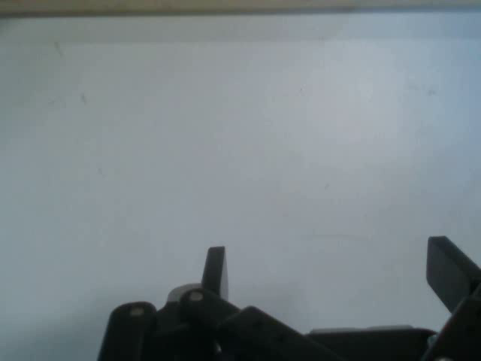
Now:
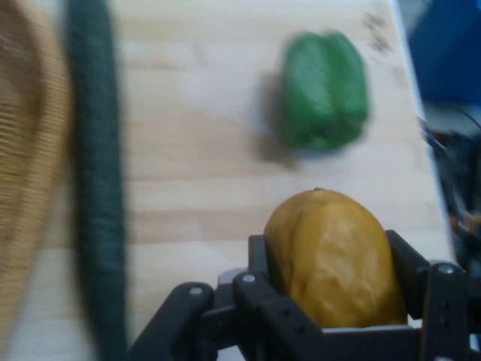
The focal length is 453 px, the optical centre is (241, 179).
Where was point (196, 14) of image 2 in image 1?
out of view
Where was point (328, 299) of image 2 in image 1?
out of view
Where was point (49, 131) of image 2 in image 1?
out of view
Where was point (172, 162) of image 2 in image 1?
out of view
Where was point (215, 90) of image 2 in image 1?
out of view
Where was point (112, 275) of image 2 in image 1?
out of view
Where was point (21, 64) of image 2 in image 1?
out of view
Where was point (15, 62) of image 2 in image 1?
out of view
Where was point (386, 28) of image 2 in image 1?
out of view
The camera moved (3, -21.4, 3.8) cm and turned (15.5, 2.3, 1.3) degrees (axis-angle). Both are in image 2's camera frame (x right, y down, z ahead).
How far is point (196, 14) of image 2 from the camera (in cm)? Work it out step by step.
In image 1: out of view, so can't triangulate
Depth by eye ≈ 39.8 cm
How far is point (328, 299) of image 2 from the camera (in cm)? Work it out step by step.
In image 1: out of view, so can't triangulate
Depth by eye ≈ 14.2 cm
